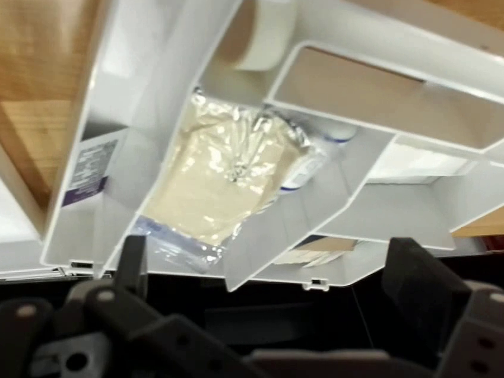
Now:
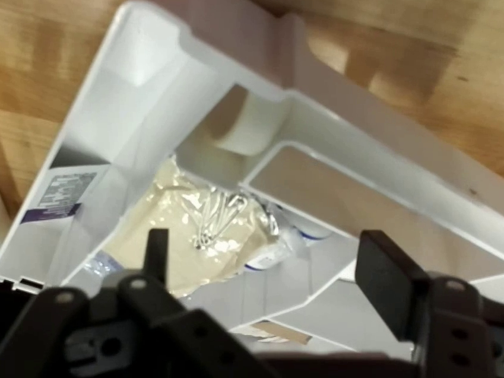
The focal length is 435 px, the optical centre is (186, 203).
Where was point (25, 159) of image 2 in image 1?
[45, 146]
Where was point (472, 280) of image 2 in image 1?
[499, 140]
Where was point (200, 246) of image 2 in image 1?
[236, 179]
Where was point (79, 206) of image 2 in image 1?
[106, 179]
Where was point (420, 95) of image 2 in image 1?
out of view
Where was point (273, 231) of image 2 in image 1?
[303, 142]
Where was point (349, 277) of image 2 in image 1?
[379, 176]
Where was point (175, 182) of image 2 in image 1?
[200, 121]
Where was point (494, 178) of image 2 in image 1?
[501, 31]
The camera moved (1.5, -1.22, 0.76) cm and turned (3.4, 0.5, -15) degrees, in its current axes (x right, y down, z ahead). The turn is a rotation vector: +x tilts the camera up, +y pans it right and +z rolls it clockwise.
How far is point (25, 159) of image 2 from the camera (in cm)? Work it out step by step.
In image 1: (45, 146)
Lens distortion: small
Corrected for the turn = (45, 146) rotated by (-3.4, -0.5, 15) degrees = (58, 137)
Shift in x = 58 - 25 = 33 px
Pixels from centre = 58 - 186 = -128 px
Depth = (focal length * move right - pixels from centre * move ahead) / shift = (435 * 1.5 - (-128) * 0.76) / 33 = (652.5 - (-97.28)) / 33 = 749.78 / 33 = 22.7 cm
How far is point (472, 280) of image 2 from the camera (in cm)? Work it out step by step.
In image 1: (499, 140)
Lens distortion: small
Corrected for the turn = (499, 140) rotated by (-3.4, -0.5, 15) degrees = (495, 248)
Shift in y = 248 - 280 = -32 px
Pixels from centre = 248 - 203 = 45 px
Depth = (focal length * move down - pixels from centre * move ahead) / shift = (435 * (-1.22) - 45 * 0.76) / (-32) = (-530.7 - 34.2) / (-32) = -564.9 / (-32) = 17.7 cm
